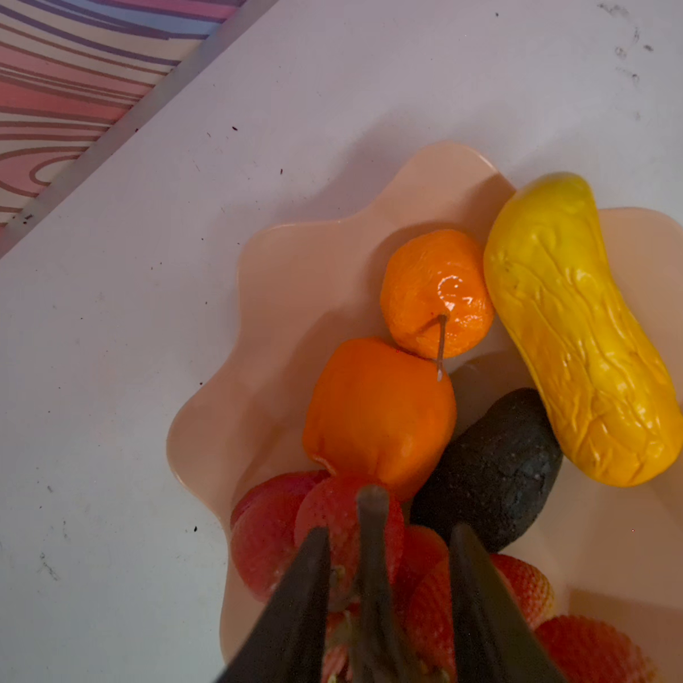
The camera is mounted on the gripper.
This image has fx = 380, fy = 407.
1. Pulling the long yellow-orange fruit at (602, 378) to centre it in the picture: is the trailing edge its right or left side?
right
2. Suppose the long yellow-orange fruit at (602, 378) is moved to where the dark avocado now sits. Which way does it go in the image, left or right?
left
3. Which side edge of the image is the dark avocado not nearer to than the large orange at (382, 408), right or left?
left
